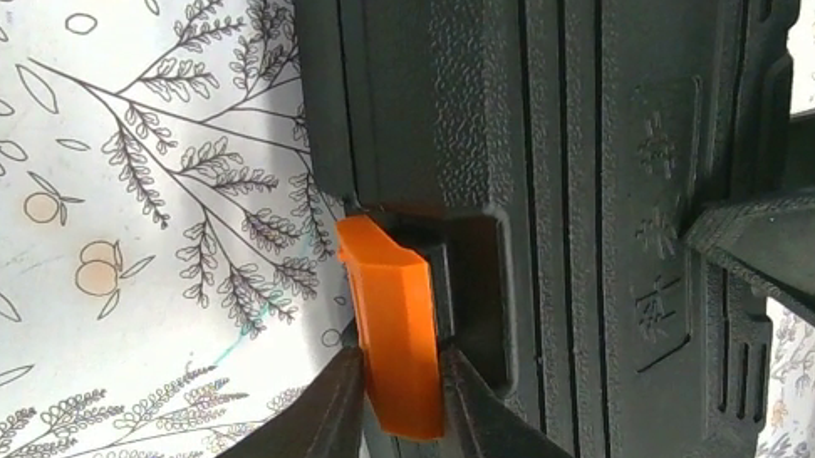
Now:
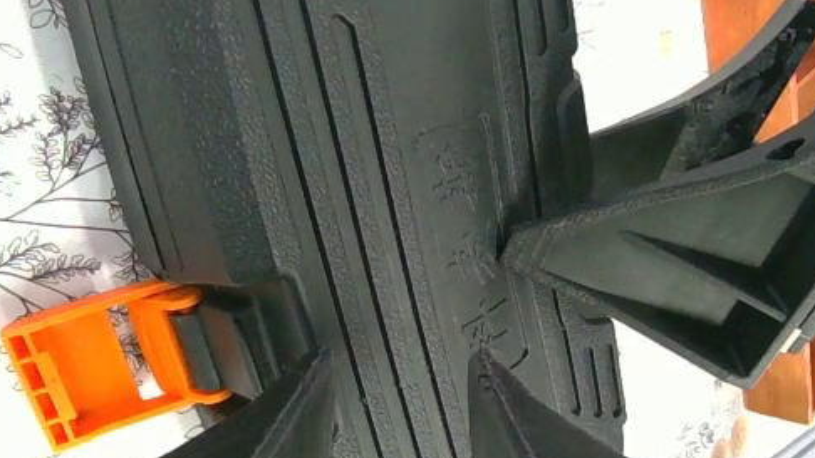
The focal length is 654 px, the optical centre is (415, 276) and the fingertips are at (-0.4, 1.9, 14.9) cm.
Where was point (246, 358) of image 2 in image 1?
[432, 296]
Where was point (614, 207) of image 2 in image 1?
out of view
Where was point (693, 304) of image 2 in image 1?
out of view
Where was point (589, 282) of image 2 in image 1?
[777, 274]
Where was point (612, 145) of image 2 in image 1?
[801, 134]
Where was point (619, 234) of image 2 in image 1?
out of view
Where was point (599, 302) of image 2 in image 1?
[785, 297]
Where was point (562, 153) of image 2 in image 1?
[760, 132]
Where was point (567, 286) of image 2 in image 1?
[754, 274]
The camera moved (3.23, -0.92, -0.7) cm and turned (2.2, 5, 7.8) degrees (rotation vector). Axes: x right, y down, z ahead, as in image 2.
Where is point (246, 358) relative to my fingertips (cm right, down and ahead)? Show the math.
Match in image 1: (432, 296)
Lens distortion: small
Without the rotation = (432, 296) rotated by (-2.2, -5, -7.8) degrees = (379, 323)
Disparity in x = 379 - 246 = 133 px
Pixels from centre = 379 - 415 = -36 px
Depth = (focal length * move right - pixels from centre * move ahead) / disparity = (654 * 3.23 - (-36) * (-0.7)) / 133 = (2112.42 - 25.2) / 133 = 2087.22 / 133 = 15.7 cm
Right of the camera = (x - centre x) * depth / focal length = (246 - 415) * 15.7 / 654 = -4.1 cm
Down from the camera = (y - centre y) * depth / focal length = (358 - 276) * 15.7 / 654 = 2.0 cm
Offset = (right, down, depth) - fingertips = (-4.1, 2.0, 15.7) - (-0.4, 1.9, 14.9) = (-3.7, 0.1, 0.8) cm
Would the fingertips close on that exact spot? maybe
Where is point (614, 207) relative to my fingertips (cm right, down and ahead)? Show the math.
Match in image 1: out of view, so can't triangulate
Estimated depth: about 18.4 cm
Right of the camera = (x - centre x) * depth / focal length = (614 - 415) * 18.4 / 654 = 5.6 cm
Down from the camera = (y - centre y) * depth / focal length = (207 - 276) * 18.4 / 654 = -1.9 cm
Offset = (right, down, depth) - fingertips = (5.6, -1.9, 18.4) - (-0.4, 1.9, 14.9) = (6.0, -3.8, 3.5) cm
Would the fingertips close on that exact spot? no
